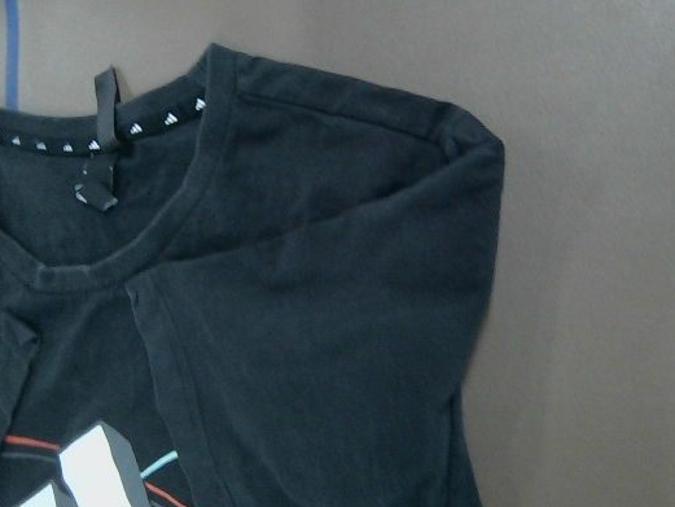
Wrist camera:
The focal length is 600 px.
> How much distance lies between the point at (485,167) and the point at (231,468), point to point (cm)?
I get 19.0 cm.
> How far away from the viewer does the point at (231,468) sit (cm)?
30.0 cm from the camera.
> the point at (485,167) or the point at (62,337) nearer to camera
The closer one is the point at (485,167).
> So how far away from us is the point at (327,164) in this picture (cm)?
The point at (327,164) sits about 29.6 cm away.
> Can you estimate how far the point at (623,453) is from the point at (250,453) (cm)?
Straight line: 16.8 cm.
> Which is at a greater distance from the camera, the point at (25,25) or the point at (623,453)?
The more distant is the point at (25,25).
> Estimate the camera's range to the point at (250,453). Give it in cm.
The point at (250,453) sits about 29.5 cm away.
